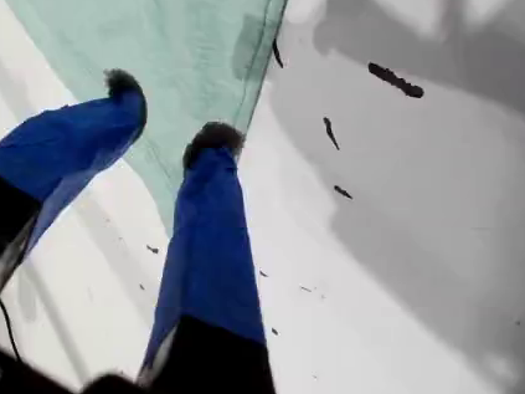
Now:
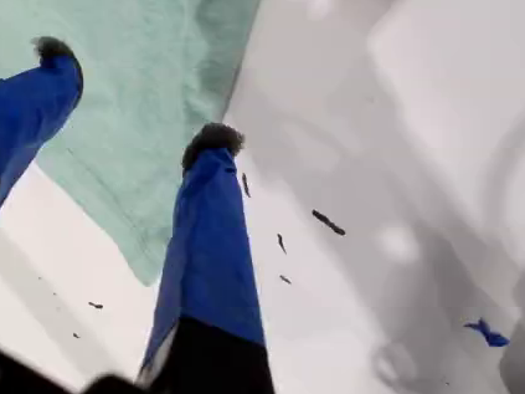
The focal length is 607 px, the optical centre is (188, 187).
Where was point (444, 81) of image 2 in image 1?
out of view
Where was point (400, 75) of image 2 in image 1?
out of view
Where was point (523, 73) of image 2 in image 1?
out of view
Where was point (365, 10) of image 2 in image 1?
out of view
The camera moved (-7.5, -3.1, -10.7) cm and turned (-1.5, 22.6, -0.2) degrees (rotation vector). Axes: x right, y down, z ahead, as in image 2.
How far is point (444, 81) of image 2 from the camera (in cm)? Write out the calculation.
Same point in image 1: out of view, so can't triangulate
Depth ≈ 22.6 cm
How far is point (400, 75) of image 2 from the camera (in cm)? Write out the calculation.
Same point in image 1: out of view, so can't triangulate
Depth ≈ 23.4 cm
